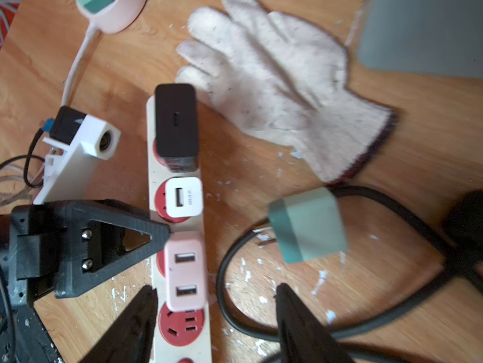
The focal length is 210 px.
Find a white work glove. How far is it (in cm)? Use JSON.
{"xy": [270, 79], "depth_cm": 17.3}
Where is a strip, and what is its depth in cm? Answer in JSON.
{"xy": [179, 336], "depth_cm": 15.1}
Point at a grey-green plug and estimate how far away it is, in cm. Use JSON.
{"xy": [308, 225], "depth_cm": 14.2}
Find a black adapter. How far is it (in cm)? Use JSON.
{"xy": [177, 123], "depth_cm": 13.2}
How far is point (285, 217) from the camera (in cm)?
14.6
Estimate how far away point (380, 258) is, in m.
0.151
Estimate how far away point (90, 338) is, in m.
0.244
